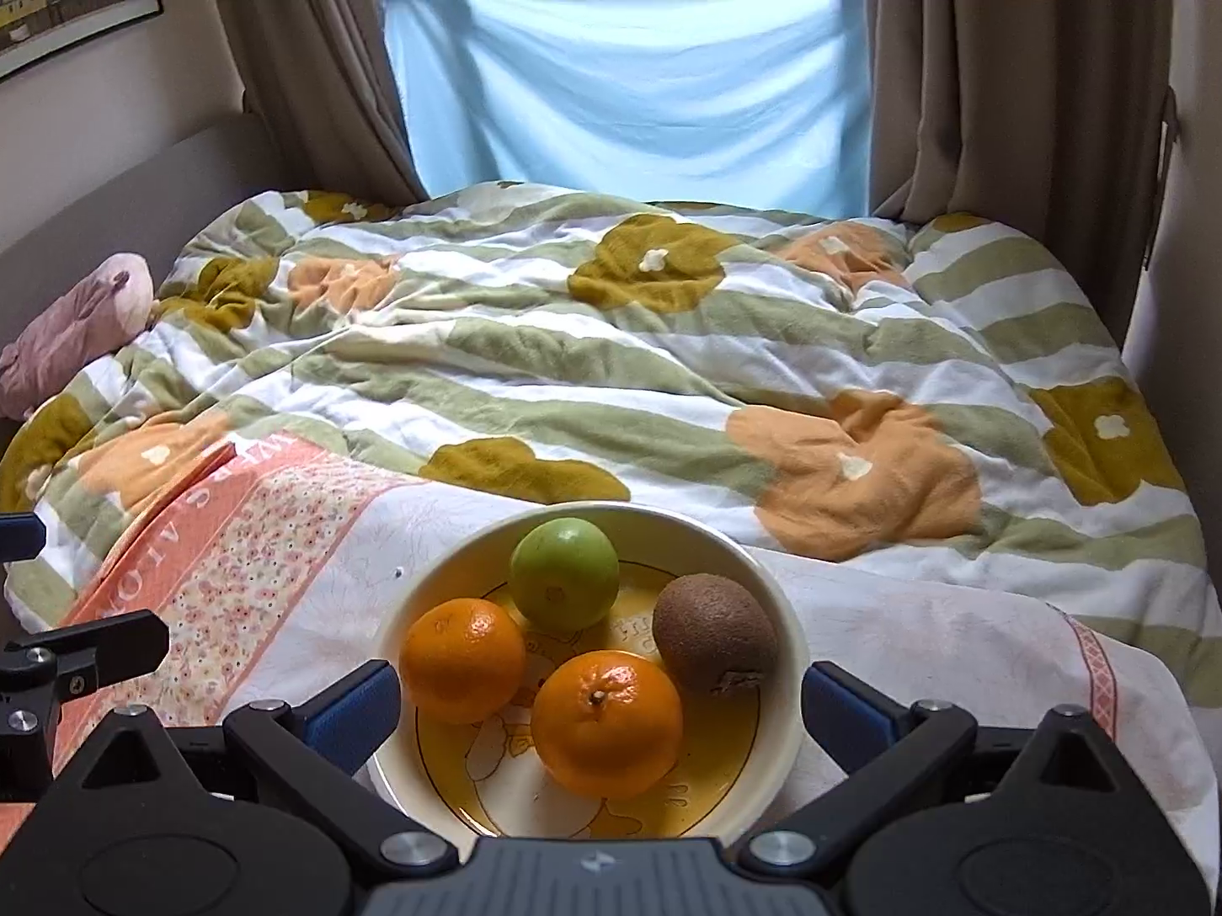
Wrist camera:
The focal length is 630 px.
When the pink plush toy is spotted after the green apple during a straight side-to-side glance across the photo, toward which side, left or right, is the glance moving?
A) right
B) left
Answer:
B
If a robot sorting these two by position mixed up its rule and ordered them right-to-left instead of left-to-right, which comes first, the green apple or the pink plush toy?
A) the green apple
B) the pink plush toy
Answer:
A
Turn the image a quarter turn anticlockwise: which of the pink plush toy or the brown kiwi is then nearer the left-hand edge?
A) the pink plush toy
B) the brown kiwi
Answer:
A
